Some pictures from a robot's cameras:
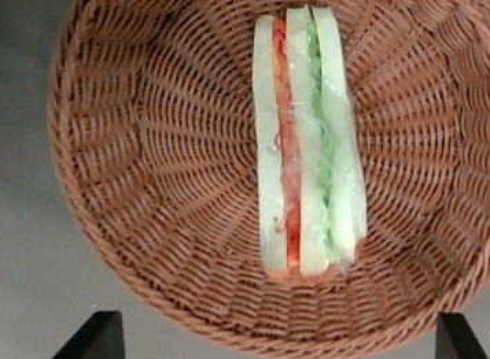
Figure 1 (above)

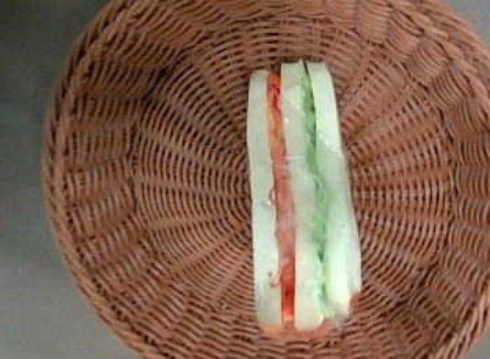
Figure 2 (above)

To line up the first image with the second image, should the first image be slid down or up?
down

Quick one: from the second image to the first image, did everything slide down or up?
up

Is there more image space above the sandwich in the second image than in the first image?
yes

